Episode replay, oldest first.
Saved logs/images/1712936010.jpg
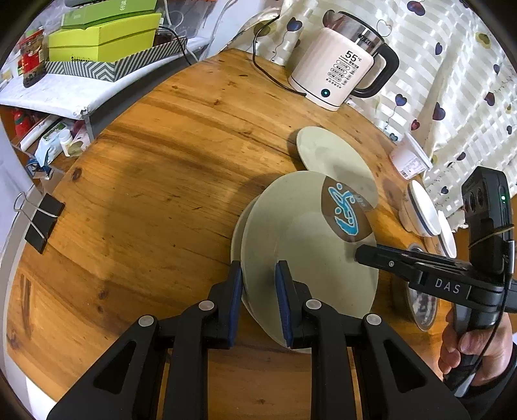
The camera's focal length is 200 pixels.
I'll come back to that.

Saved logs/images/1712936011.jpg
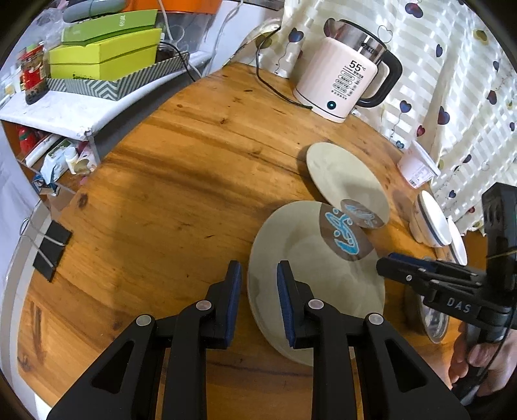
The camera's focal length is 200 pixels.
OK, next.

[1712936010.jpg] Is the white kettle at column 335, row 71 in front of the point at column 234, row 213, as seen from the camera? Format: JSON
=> {"answer": false}
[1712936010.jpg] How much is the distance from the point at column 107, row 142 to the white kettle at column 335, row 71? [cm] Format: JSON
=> {"answer_cm": 42.1}
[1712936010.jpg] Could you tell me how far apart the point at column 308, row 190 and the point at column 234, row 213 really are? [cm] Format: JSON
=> {"answer_cm": 6.8}
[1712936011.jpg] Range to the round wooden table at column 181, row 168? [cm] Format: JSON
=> {"answer_cm": 18.9}
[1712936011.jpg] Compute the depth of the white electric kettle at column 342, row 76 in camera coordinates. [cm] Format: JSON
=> {"answer_cm": 30.3}
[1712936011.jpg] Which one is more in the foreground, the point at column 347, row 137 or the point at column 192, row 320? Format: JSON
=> {"answer": "point at column 192, row 320"}
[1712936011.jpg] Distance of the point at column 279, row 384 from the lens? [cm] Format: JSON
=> {"answer_cm": 11.5}
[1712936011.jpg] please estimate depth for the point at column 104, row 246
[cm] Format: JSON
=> {"answer_cm": 12.5}
